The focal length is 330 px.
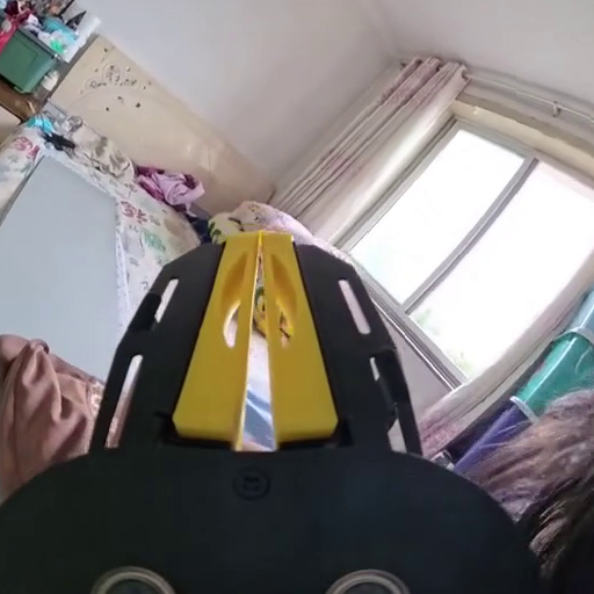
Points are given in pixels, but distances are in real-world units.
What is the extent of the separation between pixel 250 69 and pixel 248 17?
416mm

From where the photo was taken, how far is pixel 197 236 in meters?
2.201

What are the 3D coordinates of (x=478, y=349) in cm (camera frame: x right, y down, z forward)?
(111.1, 36.0, 187.0)

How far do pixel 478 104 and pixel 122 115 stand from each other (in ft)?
8.984

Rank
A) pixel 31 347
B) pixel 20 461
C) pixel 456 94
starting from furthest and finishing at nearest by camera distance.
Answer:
pixel 456 94, pixel 31 347, pixel 20 461

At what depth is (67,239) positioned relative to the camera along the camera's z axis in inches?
38.94

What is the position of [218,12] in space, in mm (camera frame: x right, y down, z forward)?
(-529, -2033, 1709)

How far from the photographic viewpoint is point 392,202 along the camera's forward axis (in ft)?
8.302

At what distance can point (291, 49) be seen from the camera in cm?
216.4

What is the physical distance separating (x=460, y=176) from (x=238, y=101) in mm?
1874

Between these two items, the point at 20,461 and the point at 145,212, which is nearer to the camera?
the point at 20,461

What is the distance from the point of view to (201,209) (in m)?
2.522

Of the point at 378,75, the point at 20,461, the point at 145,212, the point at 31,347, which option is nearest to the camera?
the point at 20,461

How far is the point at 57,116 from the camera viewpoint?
137.9cm

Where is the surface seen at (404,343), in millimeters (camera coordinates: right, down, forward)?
(662, 304, 1995)

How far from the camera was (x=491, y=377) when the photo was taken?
1.511m

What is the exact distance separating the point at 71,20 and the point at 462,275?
3.092 m

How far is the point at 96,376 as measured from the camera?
735 millimetres

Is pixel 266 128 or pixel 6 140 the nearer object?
pixel 6 140

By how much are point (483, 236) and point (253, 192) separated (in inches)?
76.47

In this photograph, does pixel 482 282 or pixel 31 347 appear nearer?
pixel 31 347

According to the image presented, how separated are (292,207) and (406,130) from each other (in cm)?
110.9

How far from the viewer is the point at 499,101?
6.460 ft
